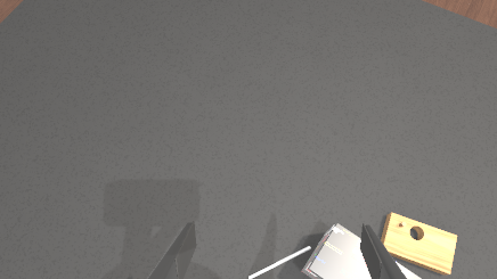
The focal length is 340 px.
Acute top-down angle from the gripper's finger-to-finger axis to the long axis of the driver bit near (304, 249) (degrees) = 27
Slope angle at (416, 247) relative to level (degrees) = 0
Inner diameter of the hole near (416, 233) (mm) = 16
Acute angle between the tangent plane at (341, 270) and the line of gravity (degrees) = 90
